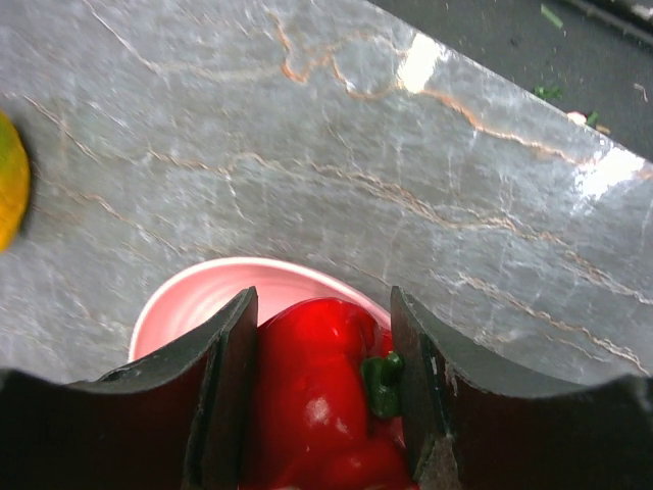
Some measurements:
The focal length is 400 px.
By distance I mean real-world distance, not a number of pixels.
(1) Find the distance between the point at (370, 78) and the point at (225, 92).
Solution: 0.074 meters
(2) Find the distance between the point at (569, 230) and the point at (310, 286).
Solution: 0.113 meters
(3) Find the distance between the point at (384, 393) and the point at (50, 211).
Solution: 0.266 meters
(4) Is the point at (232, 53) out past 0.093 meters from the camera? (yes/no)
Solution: yes
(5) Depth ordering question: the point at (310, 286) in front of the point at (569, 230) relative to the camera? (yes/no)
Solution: no
